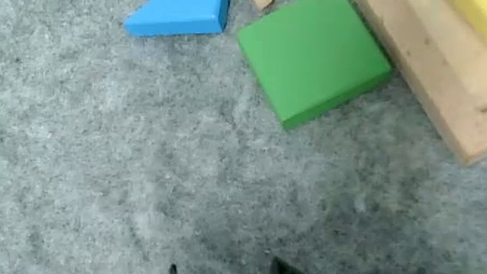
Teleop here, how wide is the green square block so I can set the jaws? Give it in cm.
I'd say 3.4 centimeters.
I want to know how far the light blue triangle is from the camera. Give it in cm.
Estimated at 16.3 centimeters.
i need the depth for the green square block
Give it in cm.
The depth is 14.4 centimeters.
